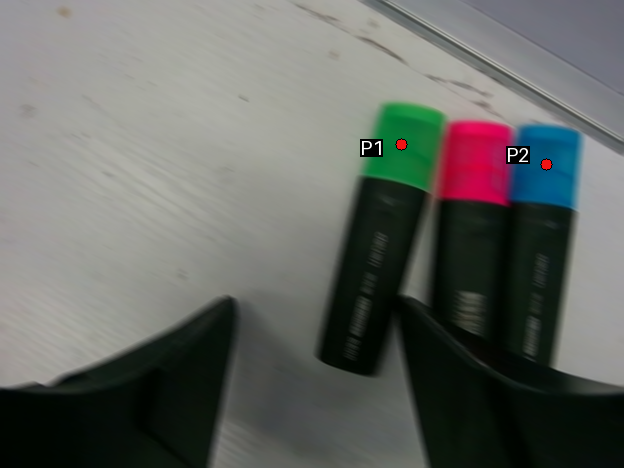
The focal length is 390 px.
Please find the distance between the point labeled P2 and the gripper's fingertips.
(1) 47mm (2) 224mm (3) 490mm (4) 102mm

4

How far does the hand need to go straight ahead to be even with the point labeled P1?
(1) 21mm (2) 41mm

2

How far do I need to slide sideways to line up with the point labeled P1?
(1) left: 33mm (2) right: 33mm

2

